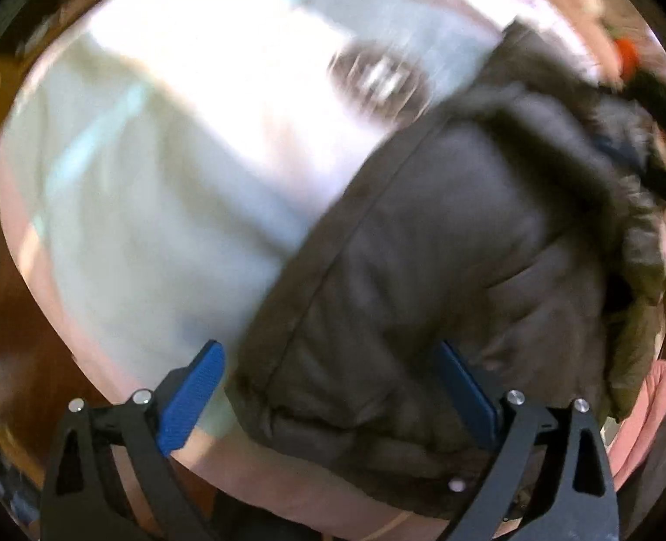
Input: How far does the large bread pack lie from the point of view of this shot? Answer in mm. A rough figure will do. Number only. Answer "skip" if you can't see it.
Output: skip
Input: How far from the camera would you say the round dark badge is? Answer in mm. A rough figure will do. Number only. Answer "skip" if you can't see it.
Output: 183
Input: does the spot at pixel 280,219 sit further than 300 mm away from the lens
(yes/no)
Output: no
